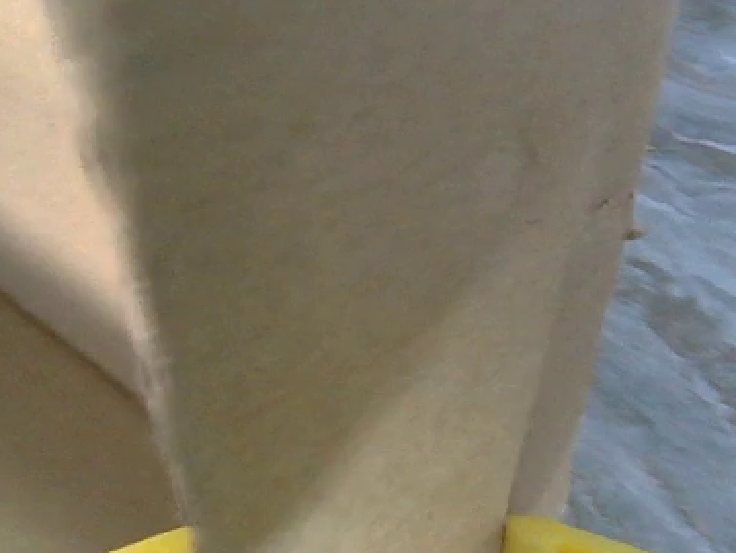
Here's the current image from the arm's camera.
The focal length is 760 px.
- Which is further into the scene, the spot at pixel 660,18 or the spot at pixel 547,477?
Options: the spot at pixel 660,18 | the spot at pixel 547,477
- the spot at pixel 547,477
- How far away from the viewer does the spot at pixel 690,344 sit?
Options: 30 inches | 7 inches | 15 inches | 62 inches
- 15 inches
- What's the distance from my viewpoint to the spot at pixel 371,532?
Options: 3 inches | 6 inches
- 3 inches
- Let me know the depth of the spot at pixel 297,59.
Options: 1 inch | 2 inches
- 2 inches
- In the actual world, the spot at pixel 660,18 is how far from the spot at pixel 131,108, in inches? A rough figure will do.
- 2 inches
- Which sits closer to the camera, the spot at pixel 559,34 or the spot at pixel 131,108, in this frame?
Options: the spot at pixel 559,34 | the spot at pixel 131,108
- the spot at pixel 131,108
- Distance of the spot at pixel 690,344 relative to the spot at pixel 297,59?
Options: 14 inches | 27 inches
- 14 inches
